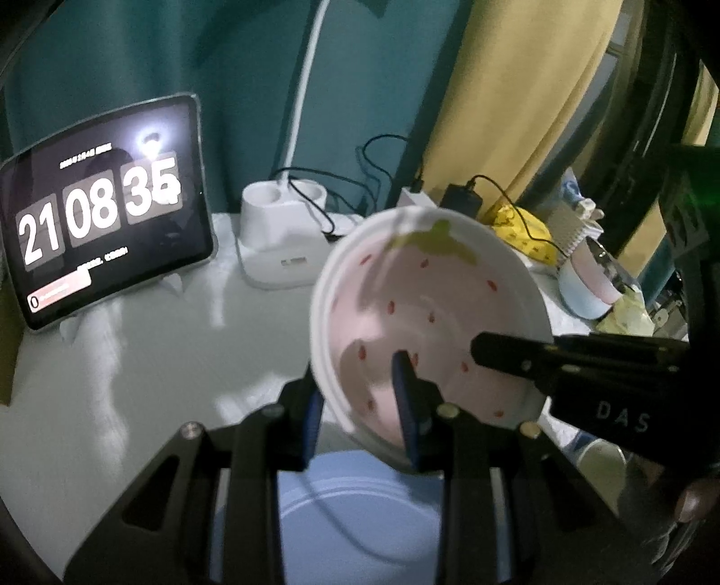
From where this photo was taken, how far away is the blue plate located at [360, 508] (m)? roughly 0.15 m
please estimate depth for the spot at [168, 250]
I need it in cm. roughly 22 cm
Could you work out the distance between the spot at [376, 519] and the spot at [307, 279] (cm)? roughly 23 cm
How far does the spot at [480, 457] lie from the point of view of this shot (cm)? roughly 6 cm
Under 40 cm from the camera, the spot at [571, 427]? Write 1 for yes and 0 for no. 1
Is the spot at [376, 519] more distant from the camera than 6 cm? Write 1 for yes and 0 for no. 1
